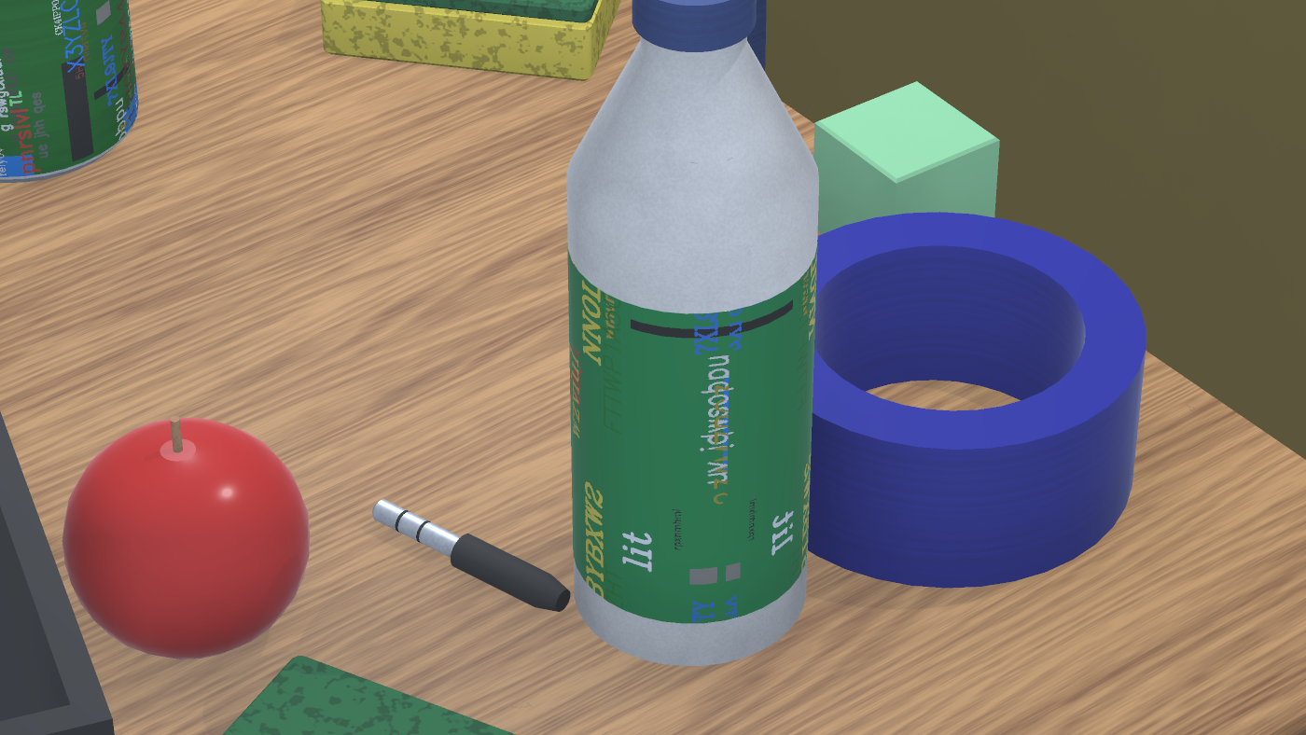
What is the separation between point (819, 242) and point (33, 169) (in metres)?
0.262

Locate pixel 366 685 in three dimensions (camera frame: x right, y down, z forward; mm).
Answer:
(-73, 80, 939)

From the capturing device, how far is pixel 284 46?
1.224 metres

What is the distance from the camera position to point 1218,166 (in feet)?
4.404

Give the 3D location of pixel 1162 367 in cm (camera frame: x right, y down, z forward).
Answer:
(14.9, 0.0, 108.5)

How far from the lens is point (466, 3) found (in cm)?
119.5

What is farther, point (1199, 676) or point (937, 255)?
point (937, 255)

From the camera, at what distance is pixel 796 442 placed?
95.5 centimetres

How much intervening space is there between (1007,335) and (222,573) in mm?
248

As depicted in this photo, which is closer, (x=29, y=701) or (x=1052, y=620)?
(x=29, y=701)

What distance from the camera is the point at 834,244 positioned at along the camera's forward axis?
1.051 m

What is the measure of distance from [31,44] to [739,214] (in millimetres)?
316

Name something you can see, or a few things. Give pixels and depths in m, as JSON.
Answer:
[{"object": "plug", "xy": [479, 559], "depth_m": 1.003}, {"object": "block", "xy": [903, 159], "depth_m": 1.100}]

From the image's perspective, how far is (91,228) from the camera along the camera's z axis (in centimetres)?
114.1

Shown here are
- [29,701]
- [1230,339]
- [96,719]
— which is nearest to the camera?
[96,719]

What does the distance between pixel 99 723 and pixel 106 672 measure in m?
0.267

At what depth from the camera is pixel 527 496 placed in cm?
103.8

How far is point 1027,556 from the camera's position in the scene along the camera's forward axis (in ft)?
3.297
